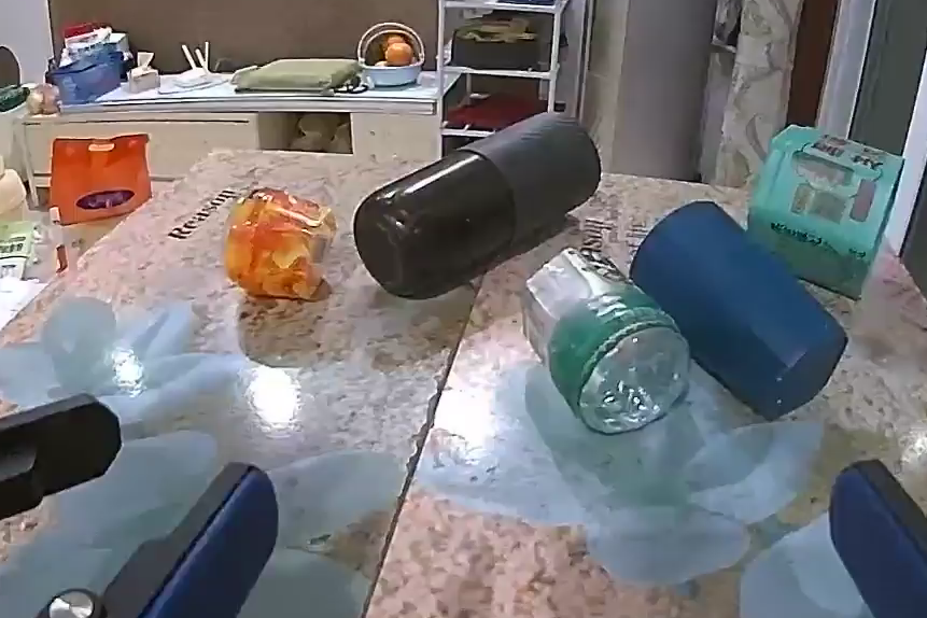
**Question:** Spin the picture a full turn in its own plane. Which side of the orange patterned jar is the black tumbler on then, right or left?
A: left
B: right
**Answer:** B

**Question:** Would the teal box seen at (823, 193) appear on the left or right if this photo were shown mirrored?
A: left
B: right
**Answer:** A

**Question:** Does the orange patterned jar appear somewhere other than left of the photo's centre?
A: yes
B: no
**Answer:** B

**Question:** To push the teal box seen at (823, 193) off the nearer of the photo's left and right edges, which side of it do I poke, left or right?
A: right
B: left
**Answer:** B

